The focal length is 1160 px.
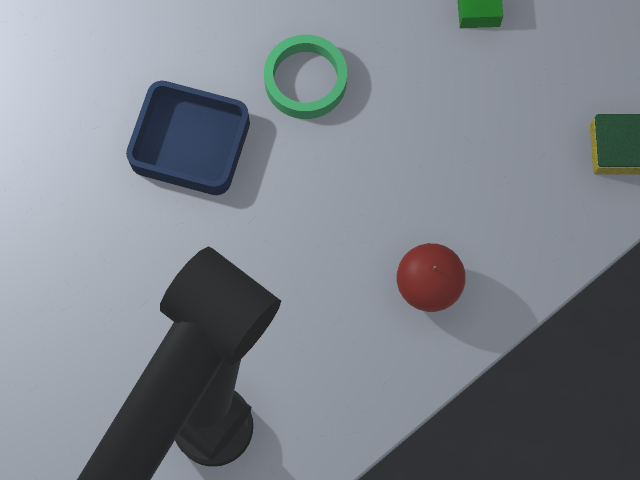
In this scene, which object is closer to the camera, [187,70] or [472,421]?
[187,70]

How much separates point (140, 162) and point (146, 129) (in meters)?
0.059

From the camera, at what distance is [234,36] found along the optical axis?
54.89 inches

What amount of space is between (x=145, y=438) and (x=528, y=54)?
2.405 ft

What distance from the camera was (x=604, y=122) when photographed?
4.355ft

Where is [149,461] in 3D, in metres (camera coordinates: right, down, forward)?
(-0.132, 0.171, 0.893)

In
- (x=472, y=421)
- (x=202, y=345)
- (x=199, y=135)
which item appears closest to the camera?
(x=202, y=345)

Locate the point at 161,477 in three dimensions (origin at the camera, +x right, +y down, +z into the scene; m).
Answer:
(-0.171, 0.256, 1.247)

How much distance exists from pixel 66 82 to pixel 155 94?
0.114m

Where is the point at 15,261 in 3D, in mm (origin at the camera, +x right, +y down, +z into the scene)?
(-346, 24, 1315)

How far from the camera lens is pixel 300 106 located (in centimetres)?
134.2

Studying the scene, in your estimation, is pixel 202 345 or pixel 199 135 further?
pixel 199 135

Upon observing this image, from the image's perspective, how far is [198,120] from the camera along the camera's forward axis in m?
1.360

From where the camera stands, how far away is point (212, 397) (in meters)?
1.031

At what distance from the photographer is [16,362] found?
1282 mm

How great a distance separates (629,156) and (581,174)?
5.9 centimetres

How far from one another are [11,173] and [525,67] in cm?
61.9

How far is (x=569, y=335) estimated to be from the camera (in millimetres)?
1902

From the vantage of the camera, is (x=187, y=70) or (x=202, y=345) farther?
(x=187, y=70)

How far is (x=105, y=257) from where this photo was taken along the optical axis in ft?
4.319

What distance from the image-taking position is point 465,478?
1.837 metres

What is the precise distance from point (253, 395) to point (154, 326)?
0.136 m

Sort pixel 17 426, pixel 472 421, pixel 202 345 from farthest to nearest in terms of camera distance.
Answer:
pixel 472 421
pixel 17 426
pixel 202 345
